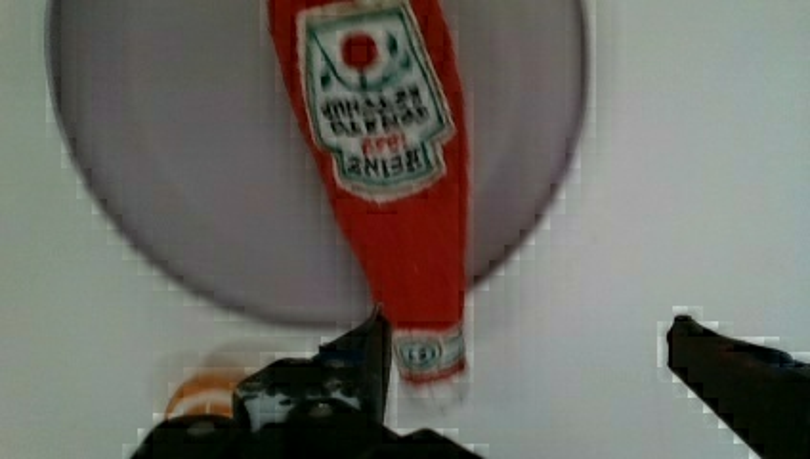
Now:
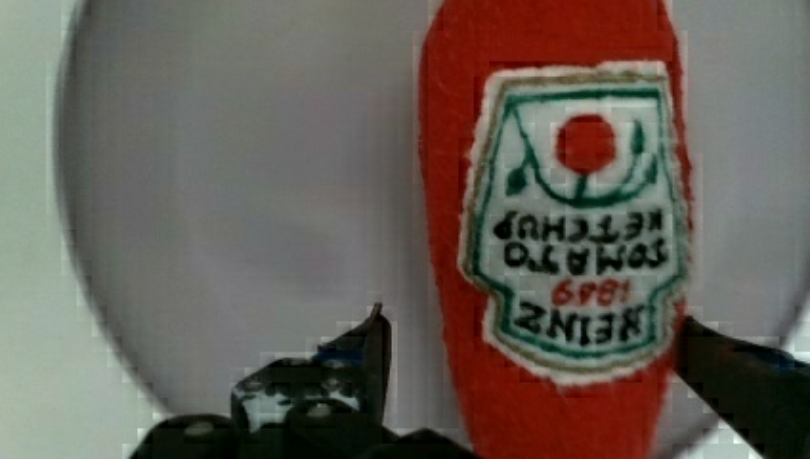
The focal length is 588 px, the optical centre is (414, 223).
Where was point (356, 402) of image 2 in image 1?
on the gripper
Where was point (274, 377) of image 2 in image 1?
on the gripper
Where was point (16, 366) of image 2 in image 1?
out of view
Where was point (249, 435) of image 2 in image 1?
on the gripper
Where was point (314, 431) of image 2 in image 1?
on the gripper
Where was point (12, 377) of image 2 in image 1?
out of view
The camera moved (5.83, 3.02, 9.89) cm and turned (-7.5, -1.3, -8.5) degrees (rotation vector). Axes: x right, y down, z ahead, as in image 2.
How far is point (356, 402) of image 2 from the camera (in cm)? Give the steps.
Same point in image 1: it moves with the camera, so can't triangulate
Depth by eye ≈ 10.8 cm
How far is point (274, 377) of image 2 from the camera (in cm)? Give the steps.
Same point in image 1: it moves with the camera, so can't triangulate
Depth by eye ≈ 11.7 cm
